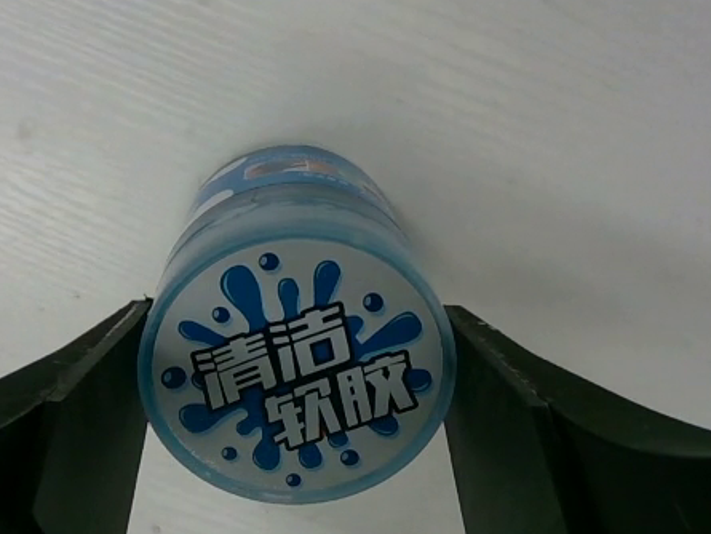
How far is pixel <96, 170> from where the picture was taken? Roughly 177 mm from the viewpoint.
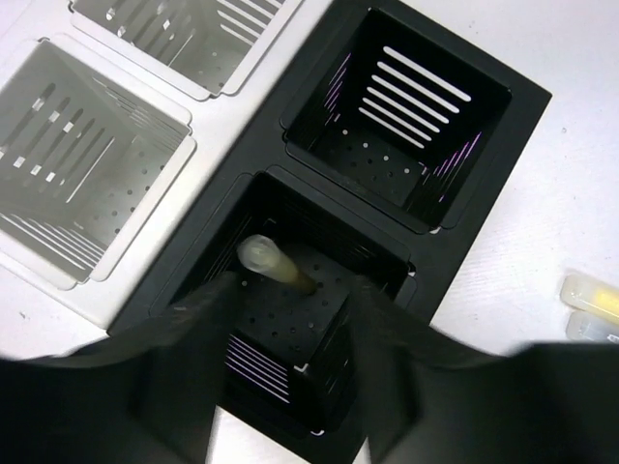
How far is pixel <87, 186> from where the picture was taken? Roughly 243 mm from the viewpoint.
